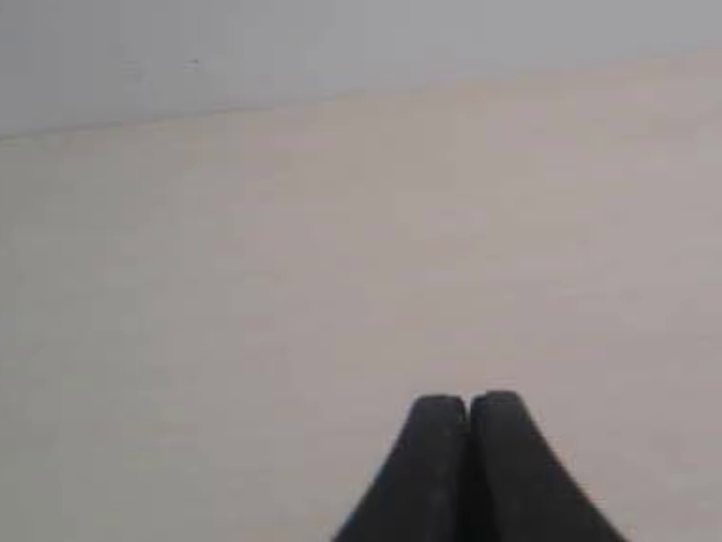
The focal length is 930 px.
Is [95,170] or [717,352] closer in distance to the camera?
[717,352]

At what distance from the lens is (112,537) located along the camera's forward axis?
384 mm

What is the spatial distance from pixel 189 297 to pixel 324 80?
0.275 m

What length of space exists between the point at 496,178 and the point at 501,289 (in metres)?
0.126

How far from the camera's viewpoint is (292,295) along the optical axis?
1.665 ft

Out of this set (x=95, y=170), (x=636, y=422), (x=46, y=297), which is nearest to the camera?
(x=636, y=422)

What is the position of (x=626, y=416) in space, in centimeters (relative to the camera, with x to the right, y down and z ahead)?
(11.3, 6.2, 39.5)

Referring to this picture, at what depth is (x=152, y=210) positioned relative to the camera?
61.3 centimetres

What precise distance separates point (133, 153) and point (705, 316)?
0.427 meters

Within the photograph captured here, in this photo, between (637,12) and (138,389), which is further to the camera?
(637,12)

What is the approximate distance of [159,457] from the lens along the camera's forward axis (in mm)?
418

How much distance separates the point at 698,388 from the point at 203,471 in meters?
0.215

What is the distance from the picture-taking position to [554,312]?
0.461 m

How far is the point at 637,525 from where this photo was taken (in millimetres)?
348

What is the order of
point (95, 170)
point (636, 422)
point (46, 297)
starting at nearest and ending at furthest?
point (636, 422) < point (46, 297) < point (95, 170)

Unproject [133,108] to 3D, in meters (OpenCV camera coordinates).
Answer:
(-0.177, -0.128, 0.743)

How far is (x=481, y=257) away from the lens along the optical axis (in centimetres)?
51.1

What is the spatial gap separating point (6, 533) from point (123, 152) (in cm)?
35.6

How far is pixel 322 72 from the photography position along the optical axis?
2.385 feet

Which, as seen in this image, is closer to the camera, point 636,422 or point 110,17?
point 636,422

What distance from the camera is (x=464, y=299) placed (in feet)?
1.579

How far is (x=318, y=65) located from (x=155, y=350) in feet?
1.047

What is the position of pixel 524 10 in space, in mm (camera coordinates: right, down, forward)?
(125, -201, 699)
